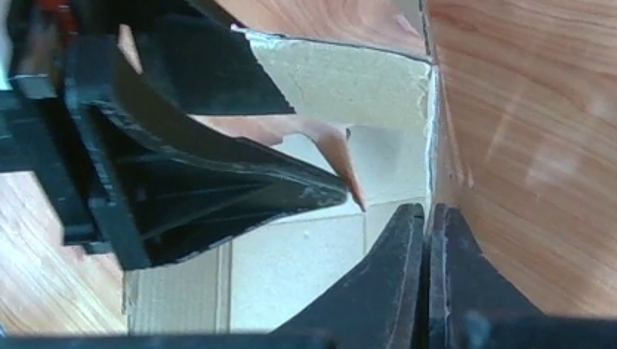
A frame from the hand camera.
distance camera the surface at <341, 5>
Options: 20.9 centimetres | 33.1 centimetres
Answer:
33.1 centimetres
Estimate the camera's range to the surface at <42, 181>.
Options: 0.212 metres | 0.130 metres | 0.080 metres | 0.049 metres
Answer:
0.212 metres
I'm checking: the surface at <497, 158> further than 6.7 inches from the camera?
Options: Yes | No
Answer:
Yes
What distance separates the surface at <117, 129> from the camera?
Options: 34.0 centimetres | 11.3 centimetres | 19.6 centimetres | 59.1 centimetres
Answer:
19.6 centimetres
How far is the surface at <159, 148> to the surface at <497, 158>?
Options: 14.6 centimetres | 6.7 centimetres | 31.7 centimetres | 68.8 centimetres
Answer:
14.6 centimetres
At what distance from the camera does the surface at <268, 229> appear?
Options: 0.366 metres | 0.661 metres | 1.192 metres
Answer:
0.366 metres
